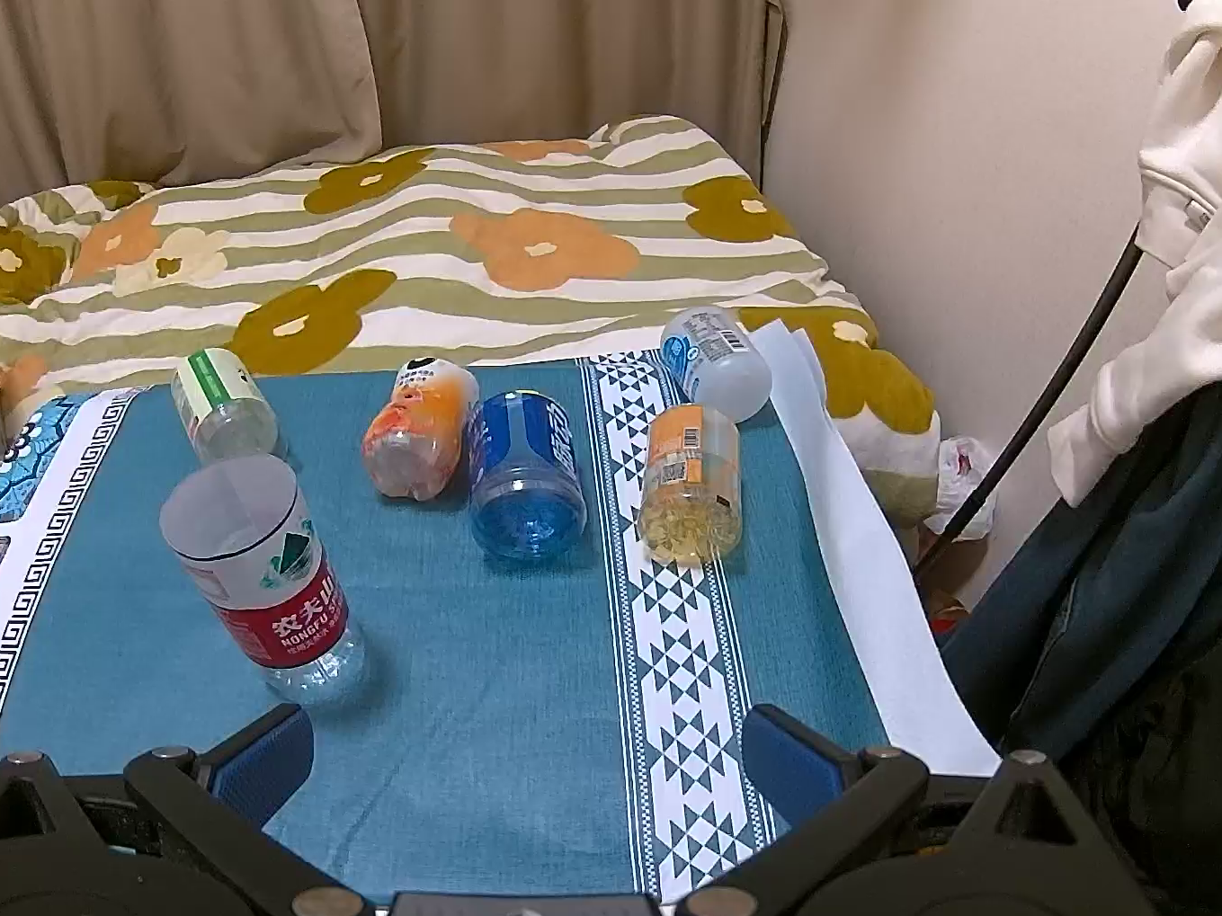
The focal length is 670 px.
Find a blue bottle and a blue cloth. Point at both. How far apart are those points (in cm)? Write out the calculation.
Blue bottle: pixel (529, 512), depth ~ 36.7 cm
Blue cloth: pixel (478, 763), depth ~ 32.3 cm
Difference across the image ~ 12.9 cm
Depth difference = 36.7 - 32.3 = 4.4 cm
Distance = sqrt(difference across the image**2 + depth difference**2) = sqrt(12.9**2 + 4.4**2) = 13.6 cm
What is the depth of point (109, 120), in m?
1.210
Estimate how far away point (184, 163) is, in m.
1.394
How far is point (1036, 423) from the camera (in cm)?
48.2
